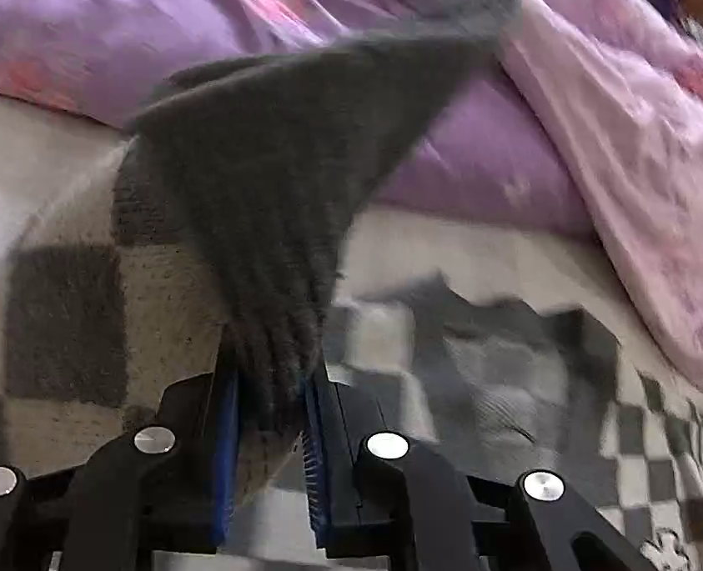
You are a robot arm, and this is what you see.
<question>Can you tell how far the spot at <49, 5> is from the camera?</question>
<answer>Maybe 40.5 centimeters.</answer>
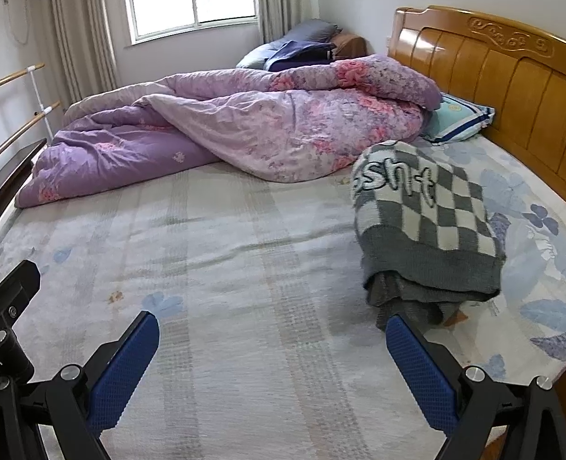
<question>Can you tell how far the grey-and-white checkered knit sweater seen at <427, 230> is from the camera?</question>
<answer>Maybe 42.6 centimeters.</answer>
